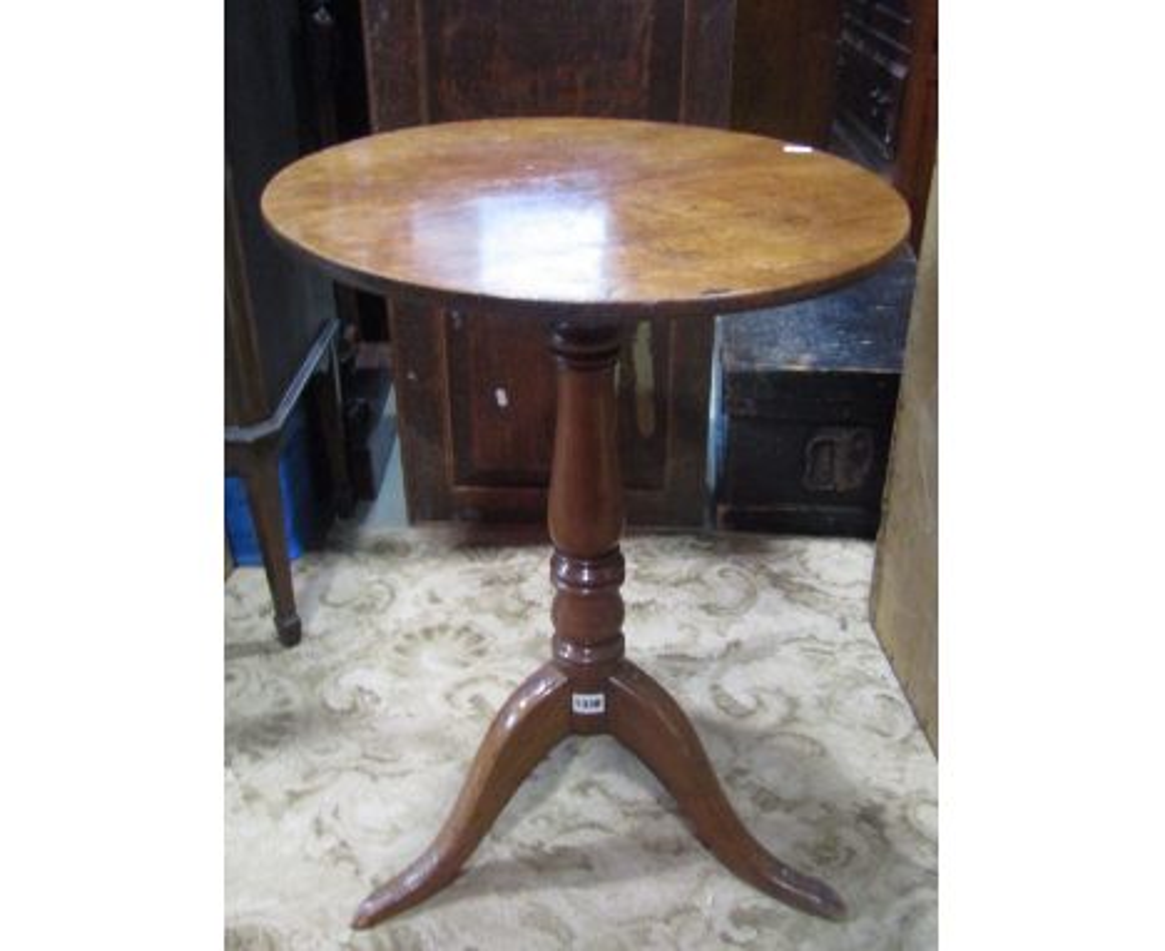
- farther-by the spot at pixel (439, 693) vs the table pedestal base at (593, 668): 0.26 m
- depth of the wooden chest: 1.99 m
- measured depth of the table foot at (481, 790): 1.51 m
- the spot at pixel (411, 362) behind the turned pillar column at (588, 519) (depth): 0.52 m
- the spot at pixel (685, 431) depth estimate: 2.01 m
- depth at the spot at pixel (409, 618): 1.90 m
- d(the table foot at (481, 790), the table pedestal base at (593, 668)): 0.16 m
